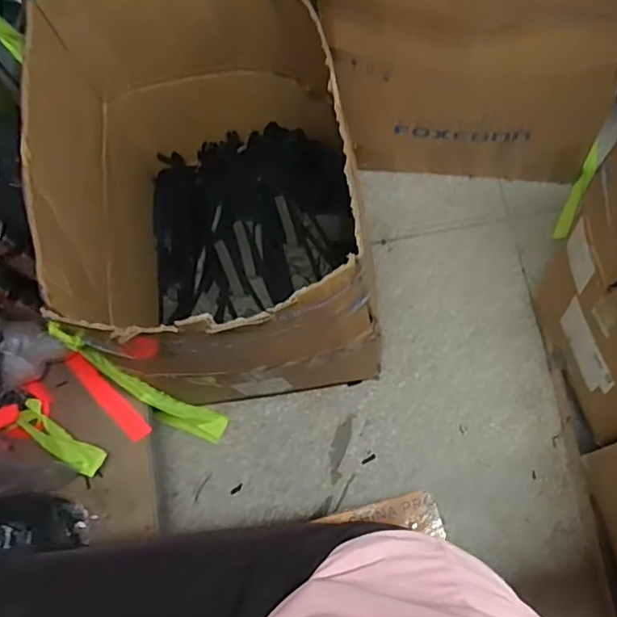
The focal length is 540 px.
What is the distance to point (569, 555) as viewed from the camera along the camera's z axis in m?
0.964

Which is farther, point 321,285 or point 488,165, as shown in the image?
point 488,165

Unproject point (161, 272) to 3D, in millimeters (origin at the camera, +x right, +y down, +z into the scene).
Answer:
(-307, -65, 1272)

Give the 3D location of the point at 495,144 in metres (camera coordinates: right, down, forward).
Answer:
(0.409, -0.344, 1.196)

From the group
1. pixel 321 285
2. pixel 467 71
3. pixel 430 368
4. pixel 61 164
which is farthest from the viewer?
pixel 430 368

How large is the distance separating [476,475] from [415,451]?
137mm

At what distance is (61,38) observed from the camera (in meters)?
1.008

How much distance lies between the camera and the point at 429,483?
3.504ft

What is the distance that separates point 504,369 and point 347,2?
28.80 inches

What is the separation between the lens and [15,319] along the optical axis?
3.486 feet

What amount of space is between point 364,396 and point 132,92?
2.420ft

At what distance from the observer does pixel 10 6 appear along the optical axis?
1.248 meters

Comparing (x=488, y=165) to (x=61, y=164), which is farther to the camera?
(x=488, y=165)

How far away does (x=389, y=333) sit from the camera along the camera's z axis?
1.220m

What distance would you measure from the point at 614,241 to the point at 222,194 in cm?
80.3

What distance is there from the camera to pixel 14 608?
1.609 ft

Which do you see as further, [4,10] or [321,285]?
[4,10]

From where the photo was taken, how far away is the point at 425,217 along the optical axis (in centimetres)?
131.3

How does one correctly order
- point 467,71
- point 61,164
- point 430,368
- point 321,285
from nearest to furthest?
point 321,285, point 61,164, point 467,71, point 430,368

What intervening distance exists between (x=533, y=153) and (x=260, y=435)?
85.7 centimetres

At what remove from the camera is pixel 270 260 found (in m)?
1.156

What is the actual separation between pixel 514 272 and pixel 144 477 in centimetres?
88.3

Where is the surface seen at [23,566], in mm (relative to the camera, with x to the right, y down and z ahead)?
(-249, 231, 488)
